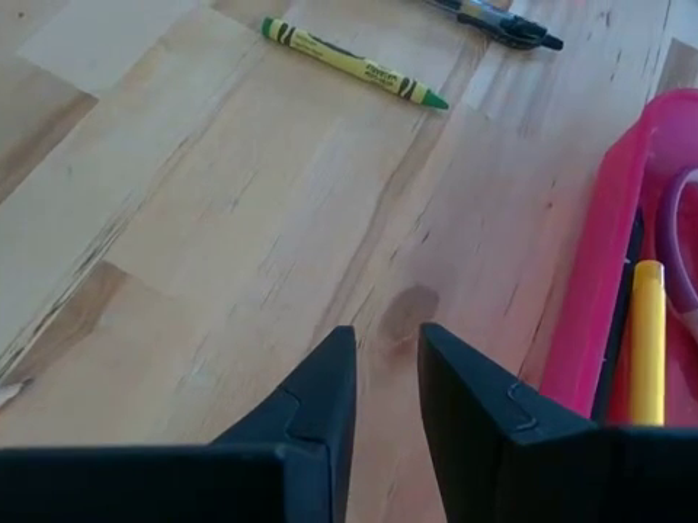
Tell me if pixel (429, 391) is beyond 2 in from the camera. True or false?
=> true
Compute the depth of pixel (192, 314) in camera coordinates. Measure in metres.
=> about 0.167 m
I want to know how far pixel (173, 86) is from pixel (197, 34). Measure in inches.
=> about 1.2 in
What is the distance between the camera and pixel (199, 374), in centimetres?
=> about 16.1 cm
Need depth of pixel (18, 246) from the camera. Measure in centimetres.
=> about 16.6 cm
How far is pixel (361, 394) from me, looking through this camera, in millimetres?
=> about 167 mm
